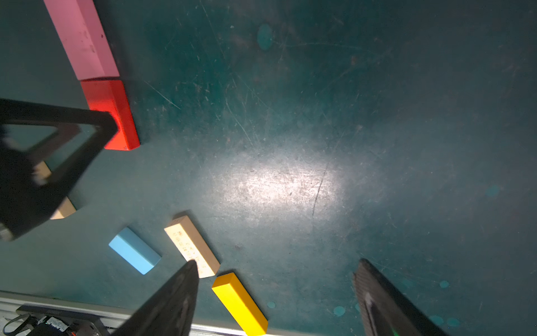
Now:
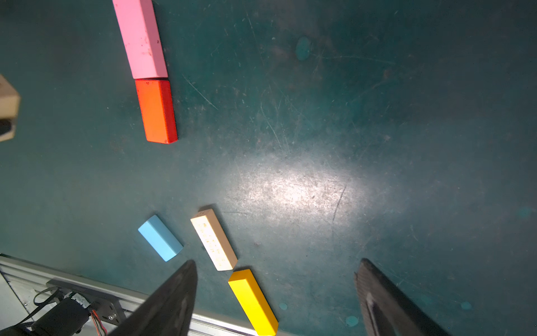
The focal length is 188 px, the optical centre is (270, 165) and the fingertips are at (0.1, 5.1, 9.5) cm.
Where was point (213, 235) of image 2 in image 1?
[190, 243]
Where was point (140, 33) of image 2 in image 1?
[78, 26]
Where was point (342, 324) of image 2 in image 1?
[330, 315]
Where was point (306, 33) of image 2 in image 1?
[267, 19]
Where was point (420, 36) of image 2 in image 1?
[385, 17]
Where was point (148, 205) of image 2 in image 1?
[118, 217]
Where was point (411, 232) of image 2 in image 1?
[389, 220]
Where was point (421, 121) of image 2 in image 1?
[392, 108]
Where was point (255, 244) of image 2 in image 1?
[236, 246]
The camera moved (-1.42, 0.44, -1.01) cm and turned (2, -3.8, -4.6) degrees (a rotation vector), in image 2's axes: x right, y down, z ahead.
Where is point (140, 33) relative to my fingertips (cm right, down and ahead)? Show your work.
Same point in image 1: (78, 26)
Lens distortion: small
With the camera's turn undone = (78, 26) rotated by (-2, 3.8, 4.6) degrees = (116, 31)
Parallax in x = 116 - 140 = -24 px
Pixels from centre = 116 - 270 = -154 px
Depth = (focal length * move right - pixels from centre * move ahead) / parallax = (188 * (-1.42) - (-154) * (-1.01)) / (-24) = (-266.96 - 155.54) / (-24) = -422.5 / (-24) = 17.6 cm
Right of the camera ~ -12.3 cm
Down from the camera ~ -11.6 cm
Offset = (right, down, depth) - fingertips = (-12.3, -11.6, 17.6) - (0.1, 5.1, 9.5) = (-12.4, -16.7, 8.1) cm
Would the fingertips close on that exact spot? no
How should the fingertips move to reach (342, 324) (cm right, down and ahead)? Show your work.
Same point in image 1: (330, 315)
Lens distortion: small
With the camera's turn undone = (330, 315) rotated by (-2, 3.8, 4.6) degrees = (333, 335)
Parallax in y = 335 - 324 = 11 px
Pixels from centre = 335 - 165 = 170 px
Depth = (focal length * move down - pixels from centre * move ahead) / parallax = (188 * 0.44 - 170 * (-1.01)) / 11 = (82.72 - (-171.7)) / 11 = 254.42 / 11 = 23.1 cm
Right of the camera ~ 8.9 cm
Down from the camera ~ 18.2 cm
Offset = (right, down, depth) - fingertips = (8.9, 18.2, 23.1) - (0.1, 5.1, 9.5) = (8.8, 13.1, 13.6) cm
Would the fingertips close on that exact spot? no
